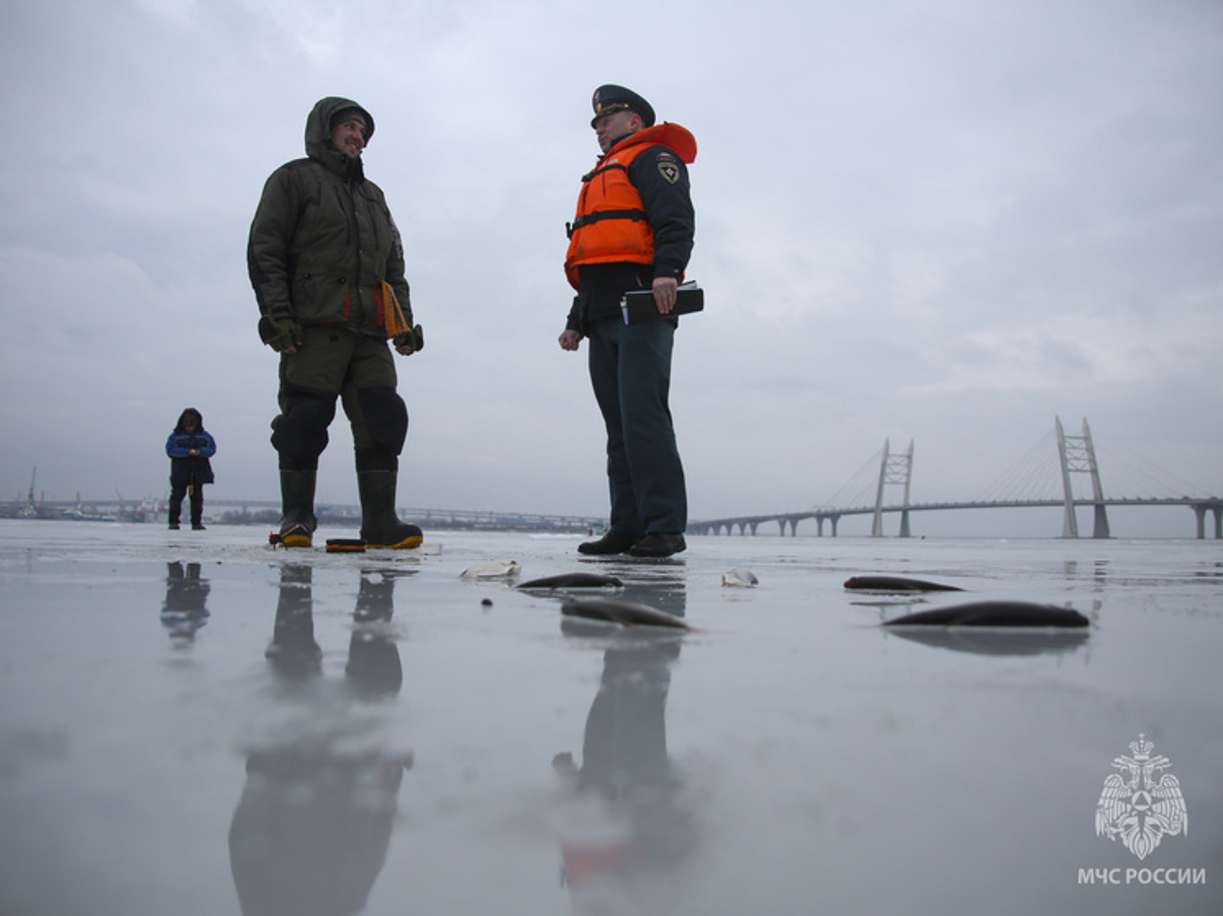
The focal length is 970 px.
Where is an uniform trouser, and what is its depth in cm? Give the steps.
Location: (638, 425)
Edge pixels: (622, 321), (651, 531)
Span in the image = sqrt((651 - 622)^2 + (531 - 321)^2) = 212 px
Real span: about 79.9 cm
Depth = focal length * real span / span in the image = 970 * 79.9 / 212 = 365.6 cm
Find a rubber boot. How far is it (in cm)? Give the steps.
Location: (297, 507)
Edge pixels: (297, 471), (297, 546)
Span in the image = 546 - 471 = 75 px
Real span: about 30.6 cm
Depth = focal length * real span / span in the image = 970 * 30.6 / 75 = 395.8 cm
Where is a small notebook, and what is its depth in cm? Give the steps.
Location: (650, 312)
Edge pixels: (620, 310), (704, 297)
Span in the image = sqrt((704 - 620)^2 + (310 - 297)^2) = 85 px
Real span: about 31.0 cm
Depth = focal length * real span / span in the image = 970 * 31.0 / 85 = 353.8 cm
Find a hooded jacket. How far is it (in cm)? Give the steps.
Location: (327, 236)
Edge pixels: (315, 105), (335, 323)
Span in the image = sqrt((335 - 315)^2 + (323 - 105)^2) = 219 px
Real span: about 88.3 cm
Depth = focal length * real span / span in the image = 970 * 88.3 / 219 = 391.1 cm
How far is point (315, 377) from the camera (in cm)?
386.8
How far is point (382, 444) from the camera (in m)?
4.036
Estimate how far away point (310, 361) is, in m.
3.870
